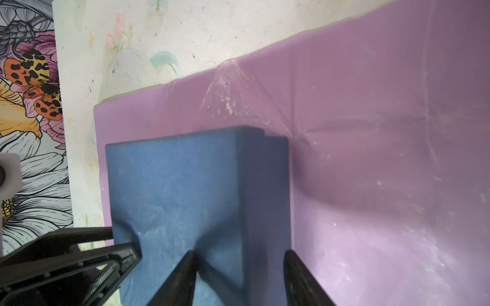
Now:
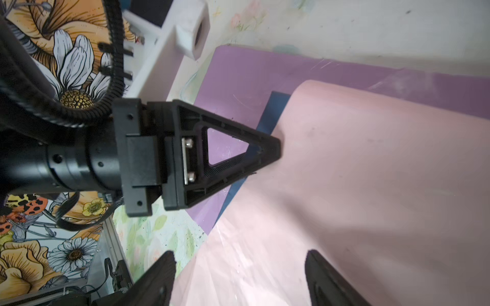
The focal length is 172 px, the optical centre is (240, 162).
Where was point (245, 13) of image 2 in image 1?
[115, 30]
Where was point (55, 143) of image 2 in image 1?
moved
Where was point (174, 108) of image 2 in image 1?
moved
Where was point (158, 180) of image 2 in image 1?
out of view
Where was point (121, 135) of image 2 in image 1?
out of view
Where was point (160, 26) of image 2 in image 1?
out of view
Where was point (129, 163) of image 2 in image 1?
out of view
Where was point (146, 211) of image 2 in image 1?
moved
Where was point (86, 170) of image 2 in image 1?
out of view
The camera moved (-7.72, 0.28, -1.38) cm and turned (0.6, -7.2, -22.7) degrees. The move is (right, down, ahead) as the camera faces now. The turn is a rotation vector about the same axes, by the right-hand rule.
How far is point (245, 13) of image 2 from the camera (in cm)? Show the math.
Match in image 1: (115, 30)
Lens distortion: small, but non-square pixels can throw off triangulation
Depth ≈ 28.7 cm
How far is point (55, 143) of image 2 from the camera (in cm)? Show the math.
Match in image 1: it moved, so can't triangulate
Depth ≈ 11.3 cm
